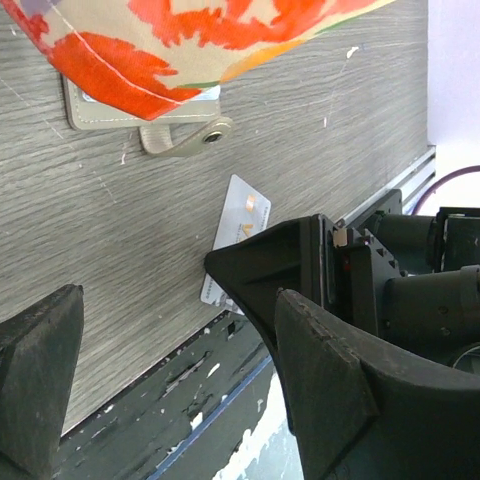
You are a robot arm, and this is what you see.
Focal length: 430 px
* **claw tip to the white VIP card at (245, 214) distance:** 16 centimeters.
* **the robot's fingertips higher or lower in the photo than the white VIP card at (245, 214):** Lower.
